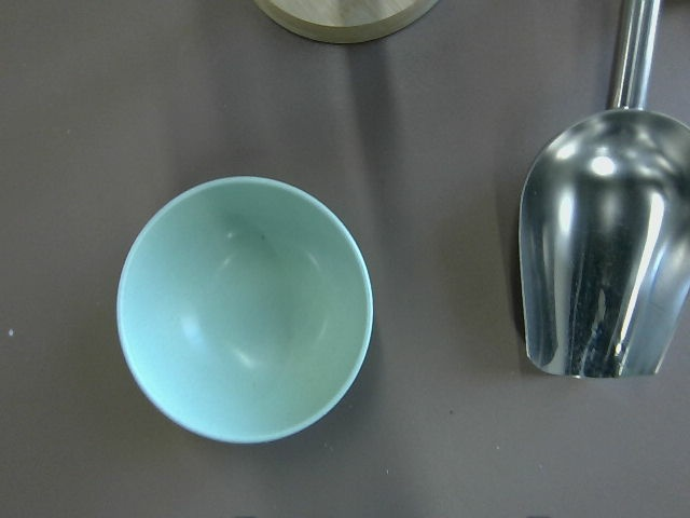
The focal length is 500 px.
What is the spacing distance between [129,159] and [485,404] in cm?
27.2

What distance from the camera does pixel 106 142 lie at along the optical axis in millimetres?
325

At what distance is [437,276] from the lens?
0.998ft

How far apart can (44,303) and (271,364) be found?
0.513ft

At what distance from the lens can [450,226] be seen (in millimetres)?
304

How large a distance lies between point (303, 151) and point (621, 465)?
0.880 feet

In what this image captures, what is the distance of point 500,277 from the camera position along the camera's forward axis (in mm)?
301

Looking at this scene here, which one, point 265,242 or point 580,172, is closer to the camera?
point 580,172

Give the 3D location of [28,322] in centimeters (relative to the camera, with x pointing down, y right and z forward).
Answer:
(4.3, -21.0, 32.8)

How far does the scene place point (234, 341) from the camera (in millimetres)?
315

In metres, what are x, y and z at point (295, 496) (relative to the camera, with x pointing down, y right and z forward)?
(0.149, -0.031, 0.311)

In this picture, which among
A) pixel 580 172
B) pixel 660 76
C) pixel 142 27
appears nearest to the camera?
pixel 580 172

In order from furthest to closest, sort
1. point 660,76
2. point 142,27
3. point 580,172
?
point 142,27 → point 660,76 → point 580,172

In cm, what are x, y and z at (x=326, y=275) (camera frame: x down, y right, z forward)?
(1.1, -1.2, 30.8)

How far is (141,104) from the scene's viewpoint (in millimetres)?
323

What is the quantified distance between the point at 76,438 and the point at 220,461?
97 mm

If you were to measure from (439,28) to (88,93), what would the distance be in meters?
0.229

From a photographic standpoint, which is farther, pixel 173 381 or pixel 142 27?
pixel 142 27

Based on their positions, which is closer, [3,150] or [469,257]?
[469,257]

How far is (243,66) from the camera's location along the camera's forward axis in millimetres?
317

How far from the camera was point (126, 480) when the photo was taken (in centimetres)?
32.1

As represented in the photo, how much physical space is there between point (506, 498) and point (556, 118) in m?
0.229

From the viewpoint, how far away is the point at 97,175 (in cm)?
32.6
